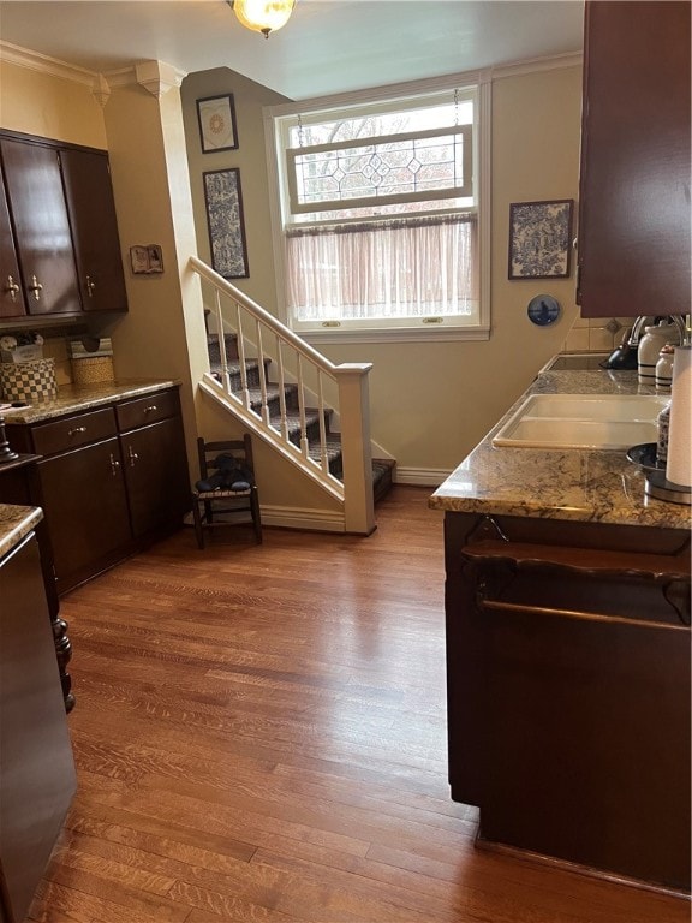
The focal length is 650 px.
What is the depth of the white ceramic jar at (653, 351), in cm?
260.0
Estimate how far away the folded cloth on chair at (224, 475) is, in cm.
373.8
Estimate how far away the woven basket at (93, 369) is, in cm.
387.5
